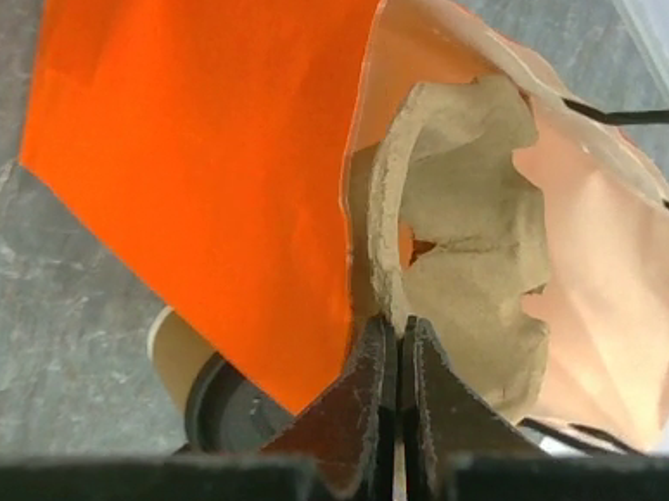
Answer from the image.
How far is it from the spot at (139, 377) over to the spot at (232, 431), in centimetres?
10.4 centimetres
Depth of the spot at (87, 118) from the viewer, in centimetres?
28.2 centimetres
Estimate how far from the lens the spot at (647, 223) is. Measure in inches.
9.9 inches
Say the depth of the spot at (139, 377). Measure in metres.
0.431 metres
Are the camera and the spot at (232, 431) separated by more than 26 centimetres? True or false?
true
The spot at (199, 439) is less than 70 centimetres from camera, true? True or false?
true
